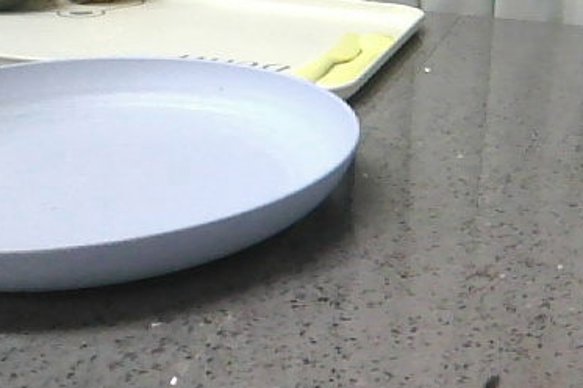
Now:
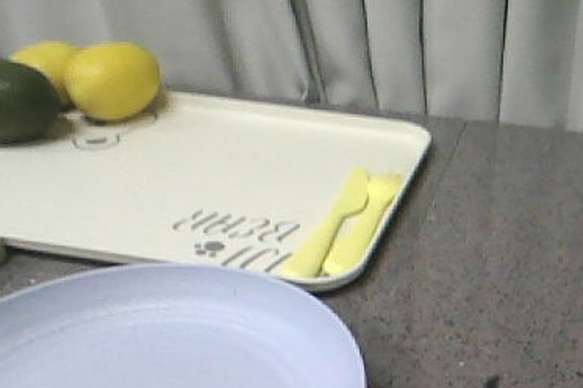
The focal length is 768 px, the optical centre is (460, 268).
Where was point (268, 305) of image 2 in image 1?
[256, 95]
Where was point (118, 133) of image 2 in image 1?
[103, 9]
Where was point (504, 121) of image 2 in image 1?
[498, 16]
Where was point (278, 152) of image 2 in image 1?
[268, 24]
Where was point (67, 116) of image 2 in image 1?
out of view
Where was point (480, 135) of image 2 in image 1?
[473, 27]
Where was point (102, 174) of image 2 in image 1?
[85, 31]
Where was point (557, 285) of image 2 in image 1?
[558, 111]
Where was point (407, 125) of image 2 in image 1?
[398, 6]
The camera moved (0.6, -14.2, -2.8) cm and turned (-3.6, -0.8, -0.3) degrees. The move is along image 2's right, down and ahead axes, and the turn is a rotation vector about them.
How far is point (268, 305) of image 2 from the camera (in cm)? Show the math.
In image 1: (256, 95)
Lens distortion: small
With the camera's turn undone = (256, 95) rotated by (3.6, 0.8, 0.3) degrees = (265, 43)
Shift in y = 43 - 305 = -262 px
Pixels from centre = 43 - 268 = -225 px
Depth = (focal length · move down - pixels from centre · move ahead) / shift = (768 · (-14.2) - (-225) · (-2.8)) / (-262) = (-10905.6 - 630) / (-262) = -11535.6 / (-262) = 44.0 cm
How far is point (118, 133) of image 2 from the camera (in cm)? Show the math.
In image 1: (103, 9)
Lens distortion: small
With the camera's turn undone = (103, 9) rotated by (3.6, 0.8, 0.3) degrees = (109, -46)
Shift in y = -46 - 133 = -179 px
Pixels from centre = -46 - 268 = -314 px
Depth = (focal length · move down - pixels from centre · move ahead) / shift = (768 · (-14.2) - (-314) · (-2.8)) / (-179) = (-10905.6 - 879.2) / (-179) = -11784.8 / (-179) = 65.8 cm
